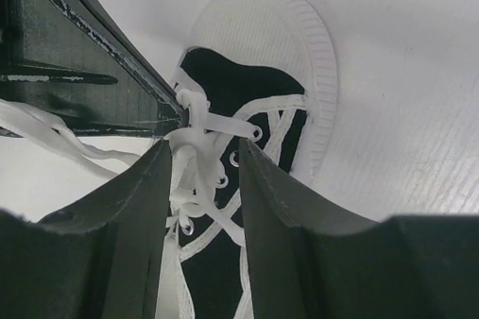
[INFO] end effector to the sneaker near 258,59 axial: 6.5 cm
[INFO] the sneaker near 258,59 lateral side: right
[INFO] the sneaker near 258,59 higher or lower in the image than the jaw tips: higher
